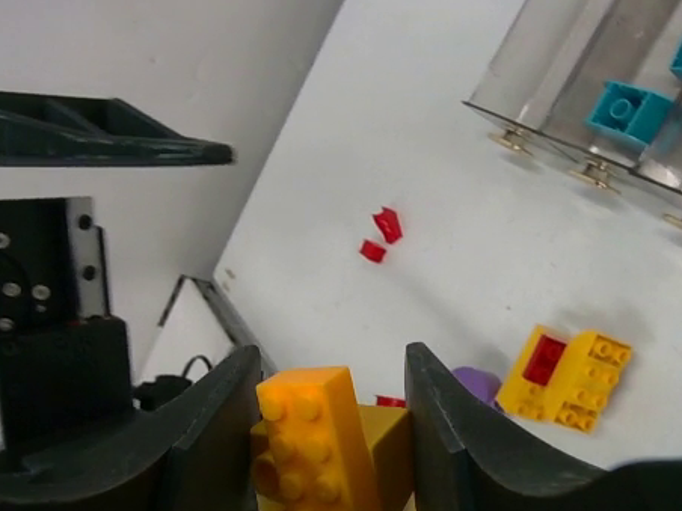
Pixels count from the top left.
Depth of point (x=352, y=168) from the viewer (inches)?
approx. 26.5 inches

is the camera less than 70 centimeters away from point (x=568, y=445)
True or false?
true

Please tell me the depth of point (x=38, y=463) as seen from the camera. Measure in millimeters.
approx. 190 millimeters

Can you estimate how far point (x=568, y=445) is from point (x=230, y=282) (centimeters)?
approx. 52.7 centimeters

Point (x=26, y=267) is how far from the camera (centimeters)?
approx. 22.4 centimeters

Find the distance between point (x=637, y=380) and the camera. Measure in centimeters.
approx. 37.8 centimeters

